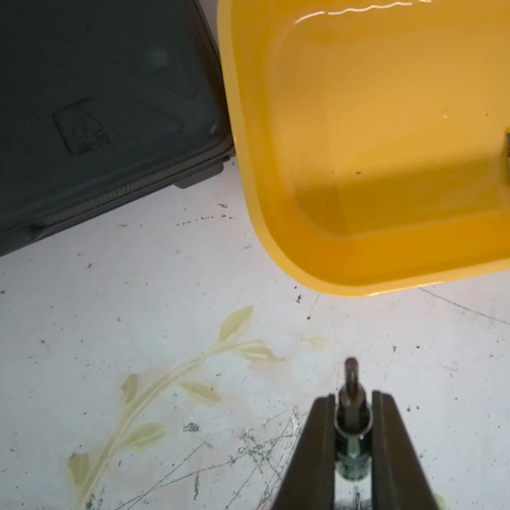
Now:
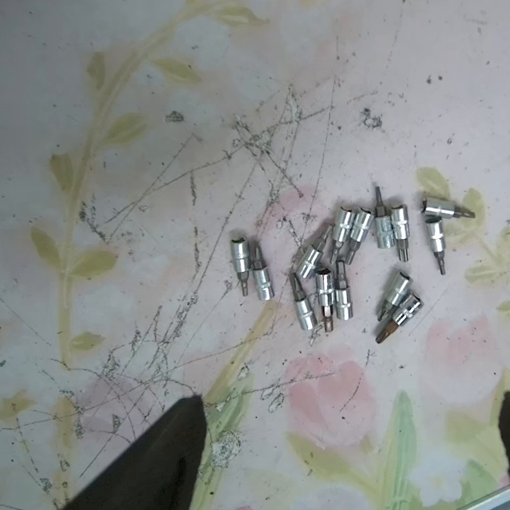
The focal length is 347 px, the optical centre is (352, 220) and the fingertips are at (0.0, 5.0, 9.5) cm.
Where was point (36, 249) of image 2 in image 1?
out of view
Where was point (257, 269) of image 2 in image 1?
out of view
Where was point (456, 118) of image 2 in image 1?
[428, 438]
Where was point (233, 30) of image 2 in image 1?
[253, 364]
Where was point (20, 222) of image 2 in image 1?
out of view
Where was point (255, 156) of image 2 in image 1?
[256, 462]
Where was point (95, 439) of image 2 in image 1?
out of view
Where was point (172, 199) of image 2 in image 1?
[175, 494]
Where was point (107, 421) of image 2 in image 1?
out of view
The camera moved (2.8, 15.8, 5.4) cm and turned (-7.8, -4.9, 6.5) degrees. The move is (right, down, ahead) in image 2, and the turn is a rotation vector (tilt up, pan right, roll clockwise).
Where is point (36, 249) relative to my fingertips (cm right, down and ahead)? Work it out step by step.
Match in image 1: out of view, so can't triangulate
Depth by eye ≈ 20.5 cm
Right of the camera = (x − centre x) × depth ÷ focal length = (36 − 352) × 20.5 ÷ 347 = -18.7 cm
Down from the camera = (y − centre y) × depth ÷ focal length = (249 − 220) × 20.5 ÷ 347 = 1.7 cm
Offset = (right, down, depth) − fingertips = (-18.7, 1.7, 20.5) − (0.0, 5.0, 9.5) = (-18.7, -3.3, 11.0) cm
If I closed now, would that point be between the fingertips? no
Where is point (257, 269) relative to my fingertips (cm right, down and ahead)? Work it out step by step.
Match in image 1: out of view, so can't triangulate
Depth by eye ≈ 20.6 cm
Right of the camera ≈ -5.7 cm
Down from the camera ≈ 2.7 cm
Offset = (right, down, depth) − fingertips = (-5.7, 2.7, 20.6) − (0.0, 5.0, 9.5) = (-5.7, -2.3, 11.1) cm
If I closed now, would that point be between the fingertips? no
